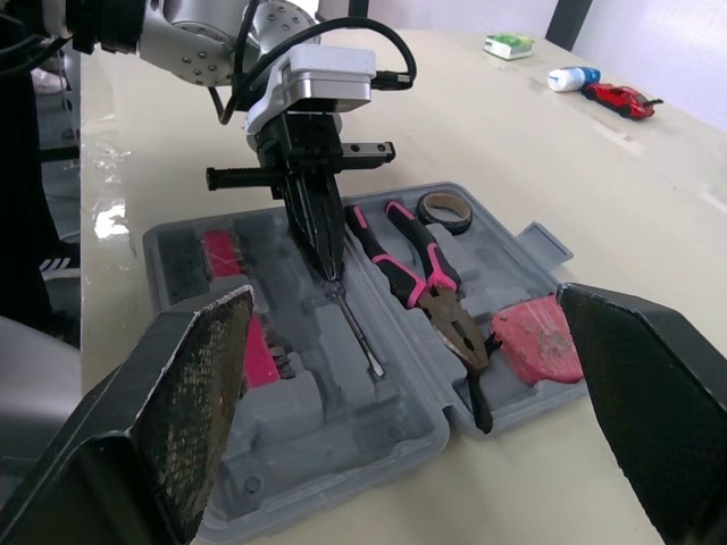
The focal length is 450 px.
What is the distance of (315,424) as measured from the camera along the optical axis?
0.21 m

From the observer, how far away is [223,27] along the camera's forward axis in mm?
282

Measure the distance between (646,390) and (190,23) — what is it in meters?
0.31

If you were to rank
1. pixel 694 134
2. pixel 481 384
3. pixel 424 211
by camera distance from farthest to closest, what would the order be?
pixel 694 134 → pixel 424 211 → pixel 481 384

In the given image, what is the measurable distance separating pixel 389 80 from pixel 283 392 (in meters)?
0.18

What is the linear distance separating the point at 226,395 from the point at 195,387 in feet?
0.05

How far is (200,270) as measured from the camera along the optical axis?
0.931 ft

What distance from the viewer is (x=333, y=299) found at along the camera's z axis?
27.2 cm

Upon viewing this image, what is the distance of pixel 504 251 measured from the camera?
1.066 ft

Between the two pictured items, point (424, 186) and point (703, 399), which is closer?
point (703, 399)

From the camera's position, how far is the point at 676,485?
0.213ft

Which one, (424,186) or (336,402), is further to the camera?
(424,186)

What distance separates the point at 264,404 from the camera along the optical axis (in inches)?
8.26

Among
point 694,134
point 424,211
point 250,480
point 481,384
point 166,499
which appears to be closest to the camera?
point 166,499

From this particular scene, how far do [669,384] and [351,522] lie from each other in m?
0.17

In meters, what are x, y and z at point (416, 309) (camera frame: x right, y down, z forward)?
(0.031, 0.023, 0.266)

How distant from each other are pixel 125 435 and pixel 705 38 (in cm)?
93.5

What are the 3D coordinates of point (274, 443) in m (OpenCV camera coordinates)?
(-0.042, 0.080, 0.206)

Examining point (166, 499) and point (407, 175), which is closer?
point (166, 499)

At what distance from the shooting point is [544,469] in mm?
224

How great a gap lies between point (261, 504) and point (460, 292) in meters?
0.17

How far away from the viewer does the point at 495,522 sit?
0.660ft

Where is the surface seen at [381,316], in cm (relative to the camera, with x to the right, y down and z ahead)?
(1.0, 2.6, 26.0)
